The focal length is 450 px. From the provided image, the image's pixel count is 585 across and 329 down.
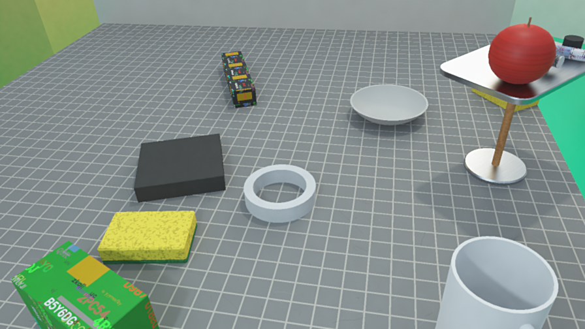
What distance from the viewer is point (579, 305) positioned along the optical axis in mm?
489

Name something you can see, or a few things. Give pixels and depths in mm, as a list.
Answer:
- box (179, 168): 678 mm
- bowl (388, 104): 862 mm
- sponge (149, 237): 560 mm

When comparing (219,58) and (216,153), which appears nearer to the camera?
(216,153)

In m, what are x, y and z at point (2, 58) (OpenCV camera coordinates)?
(-1.180, -0.431, 1.848)

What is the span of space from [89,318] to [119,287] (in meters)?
0.04

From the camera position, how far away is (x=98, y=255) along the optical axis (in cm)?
57.7

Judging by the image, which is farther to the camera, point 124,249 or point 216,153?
point 216,153

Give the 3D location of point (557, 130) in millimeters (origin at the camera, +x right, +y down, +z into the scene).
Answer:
(1282, -163, 2200)

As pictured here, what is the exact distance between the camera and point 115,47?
117.3 centimetres

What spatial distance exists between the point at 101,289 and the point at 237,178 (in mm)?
301

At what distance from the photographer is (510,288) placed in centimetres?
45.3

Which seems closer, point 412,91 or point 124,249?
point 124,249

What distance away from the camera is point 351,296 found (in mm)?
510

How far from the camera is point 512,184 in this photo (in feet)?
2.15

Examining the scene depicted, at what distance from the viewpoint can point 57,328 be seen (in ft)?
1.40

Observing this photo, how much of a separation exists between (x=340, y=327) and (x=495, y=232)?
25.0cm

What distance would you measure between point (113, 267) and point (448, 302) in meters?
0.39

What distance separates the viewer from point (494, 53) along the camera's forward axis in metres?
0.52
